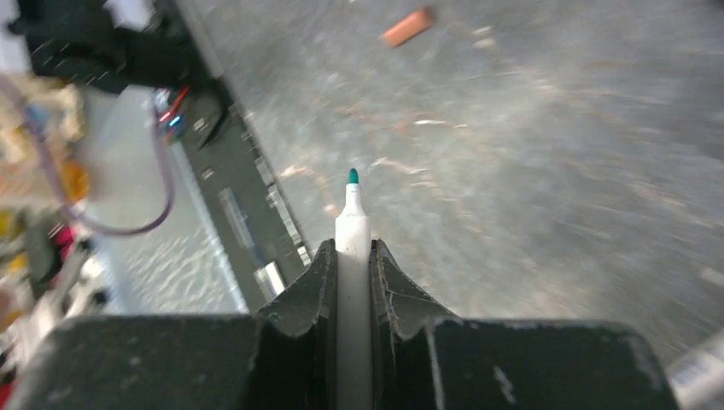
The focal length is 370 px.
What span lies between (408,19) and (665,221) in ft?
0.594

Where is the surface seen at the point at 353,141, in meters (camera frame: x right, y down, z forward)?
(-0.005, -0.050, 0.285)

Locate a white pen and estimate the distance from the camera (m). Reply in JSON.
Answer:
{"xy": [353, 213], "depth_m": 0.134}

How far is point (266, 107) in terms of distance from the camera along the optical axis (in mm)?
347

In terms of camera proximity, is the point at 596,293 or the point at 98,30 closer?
the point at 596,293

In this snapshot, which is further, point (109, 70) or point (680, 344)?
point (109, 70)

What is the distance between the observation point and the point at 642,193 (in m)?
0.177

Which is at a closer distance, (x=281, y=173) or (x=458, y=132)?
(x=458, y=132)

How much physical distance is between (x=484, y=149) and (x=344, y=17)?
0.152 m

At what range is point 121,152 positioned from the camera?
571 millimetres

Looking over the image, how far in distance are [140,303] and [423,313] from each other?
62.2cm

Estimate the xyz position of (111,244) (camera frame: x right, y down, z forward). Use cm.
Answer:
(-42.8, 6.6, 63.0)

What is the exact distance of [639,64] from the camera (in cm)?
17.3

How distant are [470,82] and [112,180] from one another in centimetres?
61.4

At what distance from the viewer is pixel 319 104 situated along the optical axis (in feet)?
0.998

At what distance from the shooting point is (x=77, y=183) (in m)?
0.674

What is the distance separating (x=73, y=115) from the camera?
0.667 m

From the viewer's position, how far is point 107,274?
65.6 centimetres
